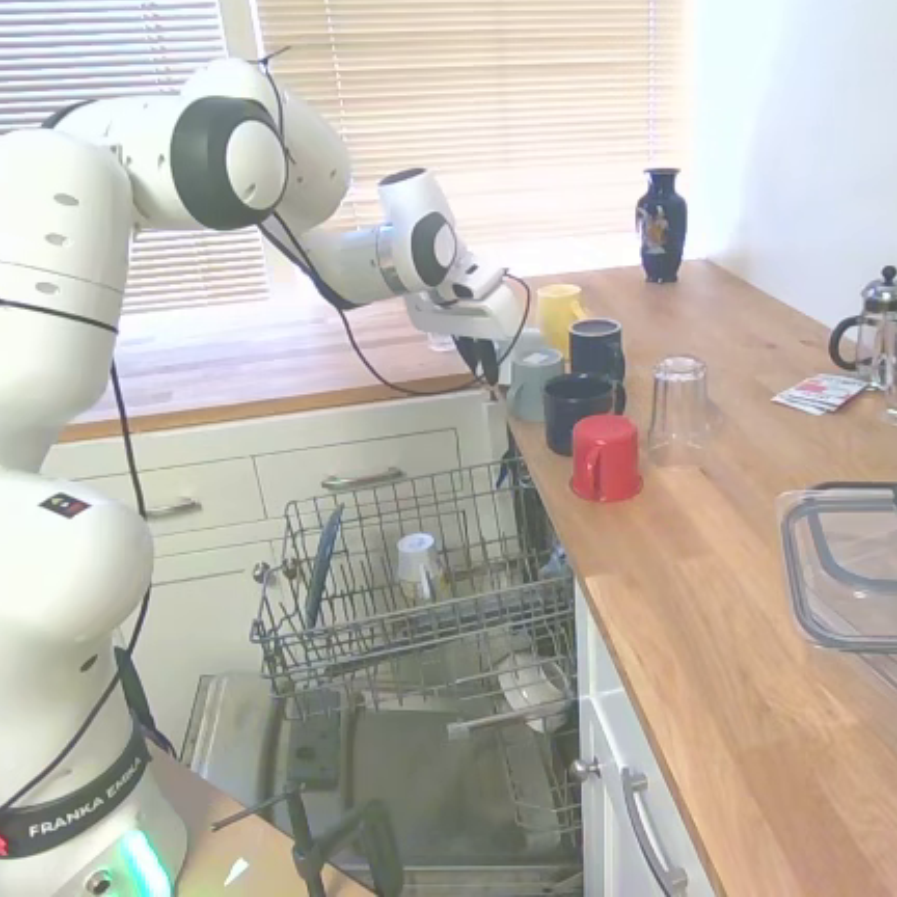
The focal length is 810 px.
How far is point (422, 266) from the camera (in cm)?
100.7
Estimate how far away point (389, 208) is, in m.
1.036
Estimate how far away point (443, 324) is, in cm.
121.2
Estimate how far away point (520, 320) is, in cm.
115.1
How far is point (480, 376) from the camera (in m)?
1.259
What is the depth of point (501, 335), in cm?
114.8
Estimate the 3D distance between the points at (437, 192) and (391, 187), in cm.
6.3
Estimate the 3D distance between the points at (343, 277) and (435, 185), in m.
0.175
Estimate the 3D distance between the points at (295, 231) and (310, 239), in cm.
8.0
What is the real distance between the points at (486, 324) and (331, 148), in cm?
39.8
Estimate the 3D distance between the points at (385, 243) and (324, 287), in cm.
10.1
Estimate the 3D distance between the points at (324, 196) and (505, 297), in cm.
35.7
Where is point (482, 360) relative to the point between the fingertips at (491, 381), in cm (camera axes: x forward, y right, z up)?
-4.3, -1.0, 3.0
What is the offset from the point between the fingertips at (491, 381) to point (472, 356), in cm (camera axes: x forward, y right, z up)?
-3.1, -2.7, 3.7
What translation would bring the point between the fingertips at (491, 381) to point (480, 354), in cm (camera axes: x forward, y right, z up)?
-5.1, -1.3, 3.9
